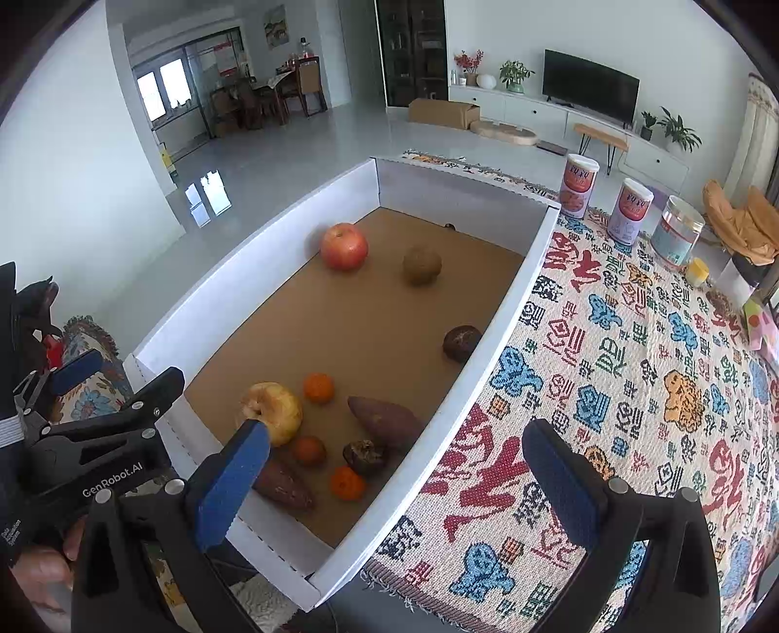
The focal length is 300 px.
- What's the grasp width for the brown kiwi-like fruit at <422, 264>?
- 5.0 cm.
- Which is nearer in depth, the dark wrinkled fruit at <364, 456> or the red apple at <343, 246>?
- The dark wrinkled fruit.
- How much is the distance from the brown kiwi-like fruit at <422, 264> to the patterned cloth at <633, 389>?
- 31.3 cm.
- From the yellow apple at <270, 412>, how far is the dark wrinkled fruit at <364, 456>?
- 9.3 cm.
